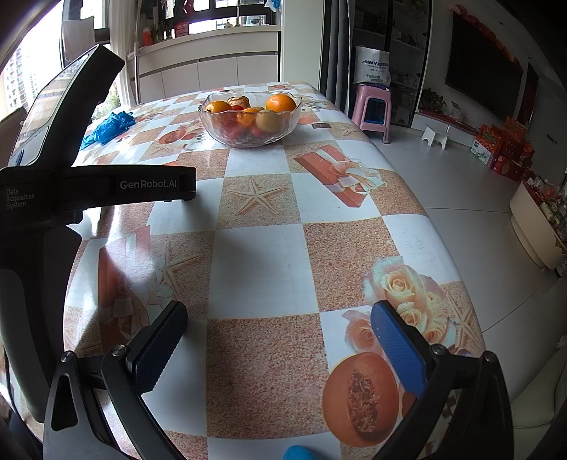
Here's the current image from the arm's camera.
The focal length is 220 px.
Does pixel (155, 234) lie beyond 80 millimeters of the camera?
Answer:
yes
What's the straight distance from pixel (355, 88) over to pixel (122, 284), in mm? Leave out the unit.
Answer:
1723
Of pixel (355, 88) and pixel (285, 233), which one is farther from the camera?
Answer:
pixel (355, 88)
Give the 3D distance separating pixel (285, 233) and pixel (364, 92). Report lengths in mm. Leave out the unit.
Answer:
1627
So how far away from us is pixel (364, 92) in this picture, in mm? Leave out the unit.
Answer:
1211
